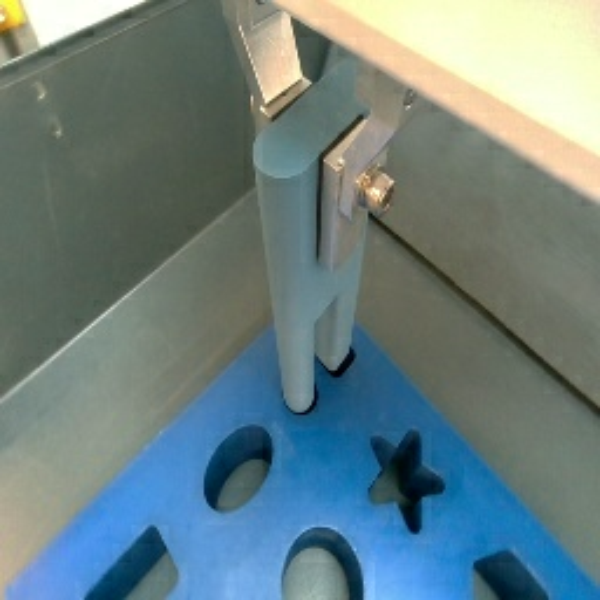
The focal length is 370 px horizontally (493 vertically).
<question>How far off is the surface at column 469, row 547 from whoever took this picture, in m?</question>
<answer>0.198</answer>
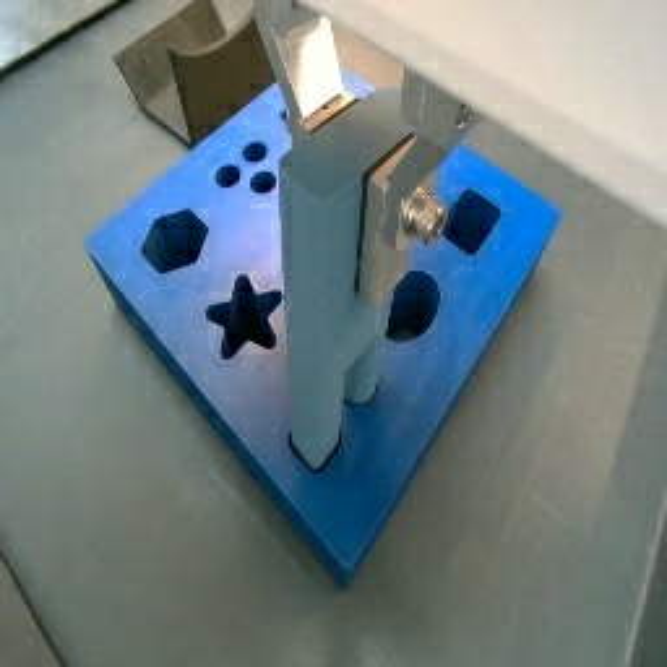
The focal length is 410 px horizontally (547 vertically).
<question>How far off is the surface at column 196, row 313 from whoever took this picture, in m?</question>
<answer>0.242</answer>
